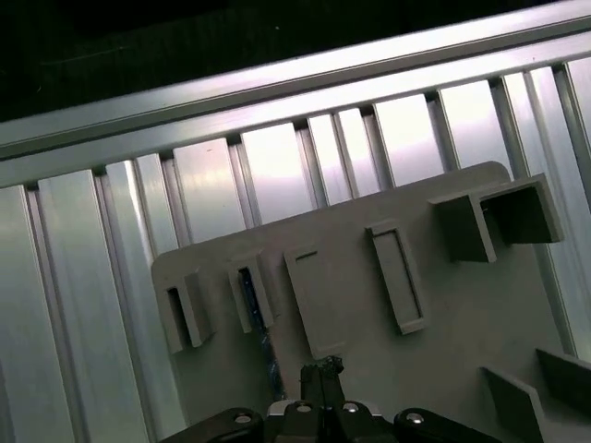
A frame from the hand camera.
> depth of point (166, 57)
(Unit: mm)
Approx. 1048 mm
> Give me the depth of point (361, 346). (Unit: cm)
Approx. 20.0 cm
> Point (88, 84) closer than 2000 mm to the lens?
Yep
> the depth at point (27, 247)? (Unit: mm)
Approx. 203 mm
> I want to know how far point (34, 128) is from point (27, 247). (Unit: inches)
Approx. 2.7 in
